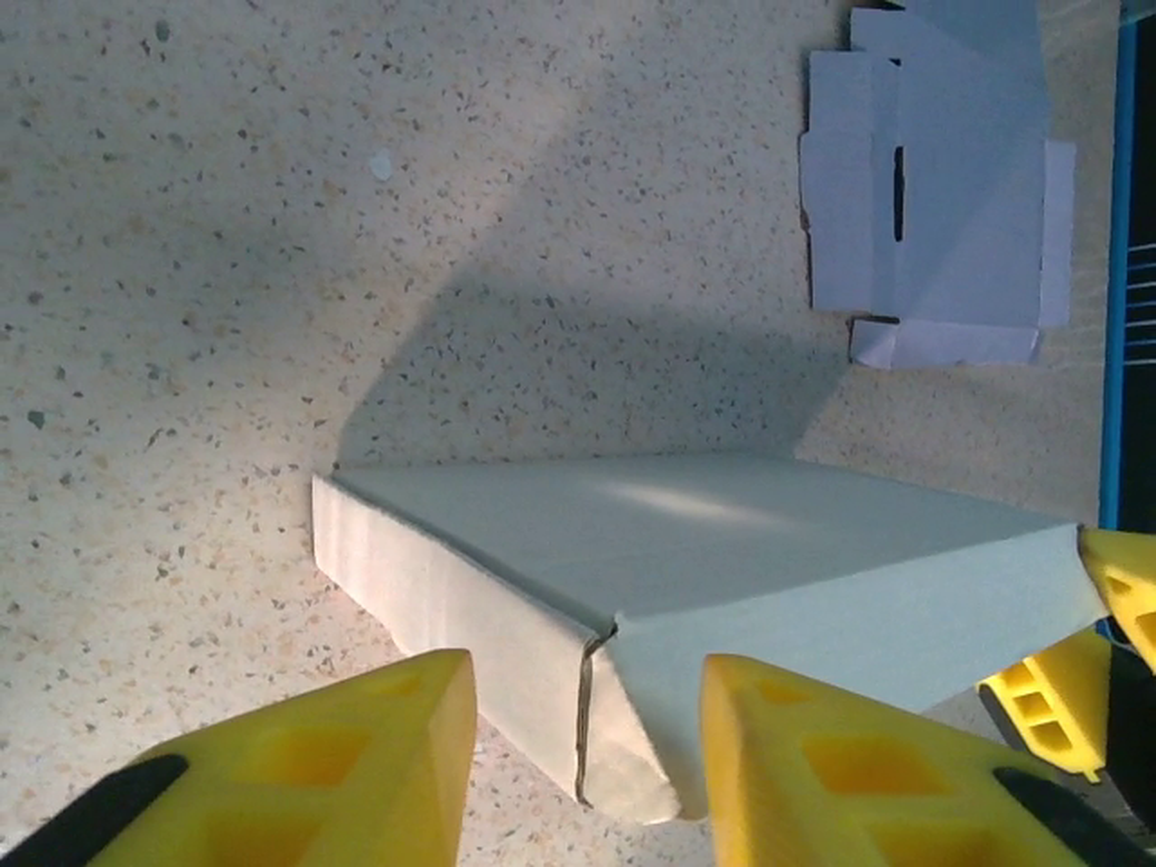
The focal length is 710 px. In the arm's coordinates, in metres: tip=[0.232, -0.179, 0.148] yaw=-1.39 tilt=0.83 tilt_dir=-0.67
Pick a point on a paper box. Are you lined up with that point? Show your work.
Paper box: at (587, 578)
Going straight down, the gripper lands at: (287, 563)
Gap right in the picture ~ 0.021 m
Gap up in the picture ~ 0.008 m (measured parallel to the ground, though from here the point appears below the landing spot)
Picture right, in the arm's axes = (cos(yaw), sin(yaw)) = (cos(-1.39), sin(-1.39)) = (0.180, -0.984)
Picture up, in the arm's axes = (-sin(yaw), cos(yaw)) = (0.984, 0.180)
Move = gap right * picture right + gap up * picture up = 0.021 * (0.180, -0.984) + 0.008 * (0.984, 0.180) = (0.012, -0.019) m
Goal = tip + move = (0.232, -0.179) + (0.012, -0.019) = (0.244, -0.198) m
Distance to move = sqrt(0.012**2 + (-0.019)**2) = 0.022 m
Lined up (within 0.02 m)? 0.022 >= 0.02, so no
